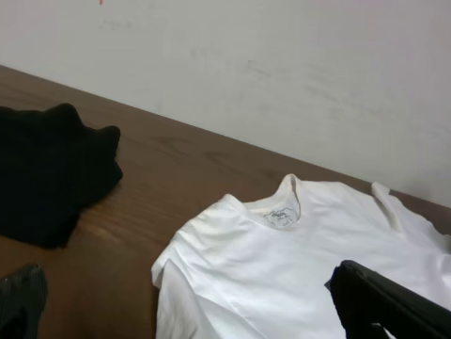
Query: is the gripper right of the white fabric at pixel (288,255)
True or false?
Result: false
Query: 0.4 m forward along the gripper axis — would that still leave it short of the white fabric at pixel (288,255)? True or false?
Result: false
